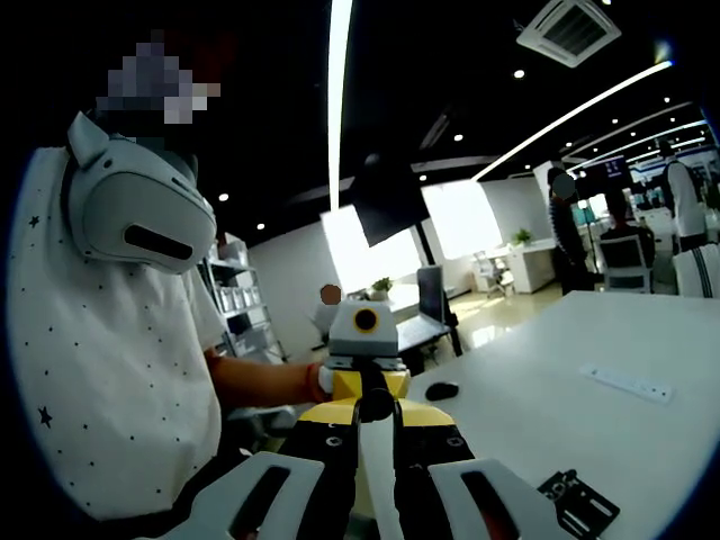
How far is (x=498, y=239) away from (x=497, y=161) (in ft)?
5.792

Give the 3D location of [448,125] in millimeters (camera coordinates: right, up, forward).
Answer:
(1247, 2658, 3087)

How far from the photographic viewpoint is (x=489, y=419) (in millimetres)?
448

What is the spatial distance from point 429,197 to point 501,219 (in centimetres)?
181.6

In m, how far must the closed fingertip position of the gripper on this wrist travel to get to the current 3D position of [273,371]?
0.315

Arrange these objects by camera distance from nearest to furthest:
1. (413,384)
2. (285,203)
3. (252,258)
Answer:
(413,384), (285,203), (252,258)

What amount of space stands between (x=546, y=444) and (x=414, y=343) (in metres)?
0.605

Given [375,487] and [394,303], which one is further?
[394,303]

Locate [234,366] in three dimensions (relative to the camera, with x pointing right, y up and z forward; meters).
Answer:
(-0.248, -0.141, 0.367)

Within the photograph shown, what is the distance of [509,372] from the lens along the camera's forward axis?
59.6 centimetres

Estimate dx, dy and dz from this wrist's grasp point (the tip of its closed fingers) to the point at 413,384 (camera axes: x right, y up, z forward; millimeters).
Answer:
(138, -262, 632)

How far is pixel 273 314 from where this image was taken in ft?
13.720

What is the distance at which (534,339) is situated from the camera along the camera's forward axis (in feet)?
2.314

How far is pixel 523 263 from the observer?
3309 mm

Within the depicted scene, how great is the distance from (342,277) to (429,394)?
12.610ft

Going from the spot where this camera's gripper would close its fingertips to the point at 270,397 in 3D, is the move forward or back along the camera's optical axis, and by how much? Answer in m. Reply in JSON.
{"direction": "forward", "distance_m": 0.231}

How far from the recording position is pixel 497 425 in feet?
1.363

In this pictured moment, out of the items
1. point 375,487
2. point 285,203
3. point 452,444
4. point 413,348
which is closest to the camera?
point 452,444

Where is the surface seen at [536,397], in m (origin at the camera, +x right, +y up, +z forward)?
(0.399, -0.265, 0.436)

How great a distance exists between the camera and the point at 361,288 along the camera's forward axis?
4.411 metres

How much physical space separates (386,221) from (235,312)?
5.923ft

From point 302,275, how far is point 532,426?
428.5 centimetres

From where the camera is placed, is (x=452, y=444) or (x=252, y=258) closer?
(x=452, y=444)

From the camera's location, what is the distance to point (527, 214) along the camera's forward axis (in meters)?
4.825

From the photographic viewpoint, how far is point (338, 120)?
1858 millimetres

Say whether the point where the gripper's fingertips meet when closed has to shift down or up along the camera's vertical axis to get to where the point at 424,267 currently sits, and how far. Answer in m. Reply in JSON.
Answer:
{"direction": "up", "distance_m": 0.159}
